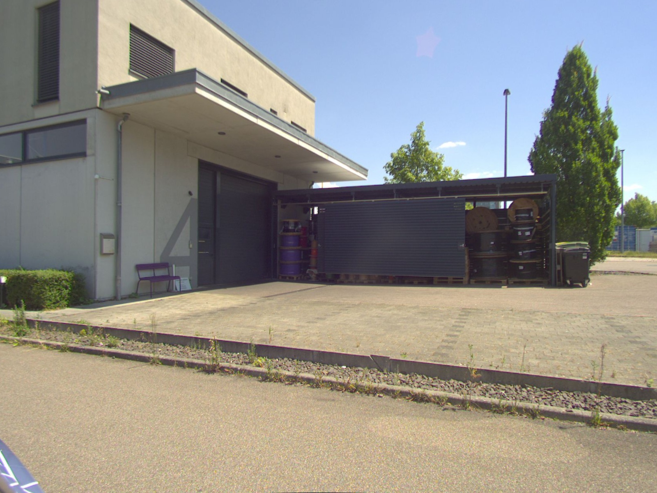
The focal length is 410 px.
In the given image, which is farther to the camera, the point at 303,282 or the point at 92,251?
the point at 303,282

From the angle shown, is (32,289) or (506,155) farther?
(506,155)

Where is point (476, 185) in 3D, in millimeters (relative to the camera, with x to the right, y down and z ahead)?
(5403, -2152, 15006)

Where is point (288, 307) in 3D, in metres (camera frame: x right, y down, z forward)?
(-0.92, 1.37, 9.44)

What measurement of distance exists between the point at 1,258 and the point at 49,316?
201 inches

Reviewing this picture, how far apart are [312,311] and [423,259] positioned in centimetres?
706

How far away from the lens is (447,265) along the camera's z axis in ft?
47.5

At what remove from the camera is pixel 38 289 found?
8971 mm

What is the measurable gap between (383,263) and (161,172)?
8249 millimetres

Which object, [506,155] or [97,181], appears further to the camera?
[506,155]

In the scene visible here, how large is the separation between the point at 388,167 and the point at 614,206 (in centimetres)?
1108

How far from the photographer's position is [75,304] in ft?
31.4

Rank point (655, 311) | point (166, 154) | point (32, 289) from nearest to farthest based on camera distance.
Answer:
point (655, 311) < point (32, 289) < point (166, 154)

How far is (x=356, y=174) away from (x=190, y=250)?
8.59 meters

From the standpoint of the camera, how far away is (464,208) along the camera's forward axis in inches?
561

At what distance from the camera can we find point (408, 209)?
49.3ft

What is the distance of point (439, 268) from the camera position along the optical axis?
572 inches

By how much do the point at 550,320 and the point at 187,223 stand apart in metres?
10.3

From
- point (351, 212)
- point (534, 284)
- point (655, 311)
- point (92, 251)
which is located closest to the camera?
point (655, 311)

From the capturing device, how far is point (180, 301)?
34.2ft

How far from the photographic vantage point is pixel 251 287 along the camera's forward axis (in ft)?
47.6

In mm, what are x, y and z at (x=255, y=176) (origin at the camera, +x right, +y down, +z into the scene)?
(-2943, -2763, 16439)

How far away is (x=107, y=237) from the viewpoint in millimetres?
10188
